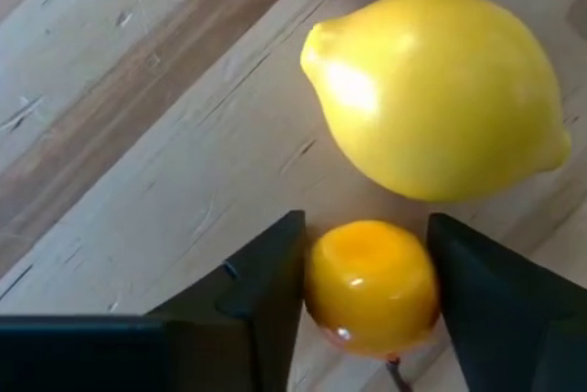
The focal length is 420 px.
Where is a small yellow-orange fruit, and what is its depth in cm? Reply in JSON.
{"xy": [372, 284], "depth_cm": 8.5}
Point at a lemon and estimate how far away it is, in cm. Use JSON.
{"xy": [437, 94], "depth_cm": 7.7}
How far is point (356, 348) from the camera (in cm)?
8.9
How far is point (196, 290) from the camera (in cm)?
6.6
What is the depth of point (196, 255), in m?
0.11
